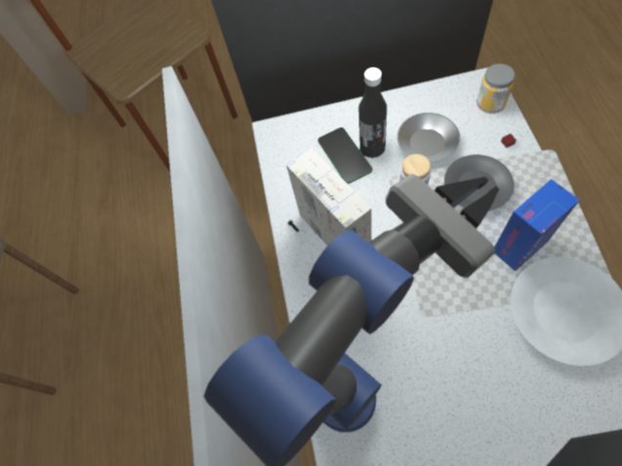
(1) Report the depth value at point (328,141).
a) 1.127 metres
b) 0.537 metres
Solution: a)
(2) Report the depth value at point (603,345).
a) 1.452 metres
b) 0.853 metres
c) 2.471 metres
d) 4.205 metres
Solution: b)
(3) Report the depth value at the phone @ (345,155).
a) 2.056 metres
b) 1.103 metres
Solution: b)
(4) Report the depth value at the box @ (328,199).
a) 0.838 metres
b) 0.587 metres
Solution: a)
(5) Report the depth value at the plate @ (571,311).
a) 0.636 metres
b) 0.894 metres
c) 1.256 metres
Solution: b)
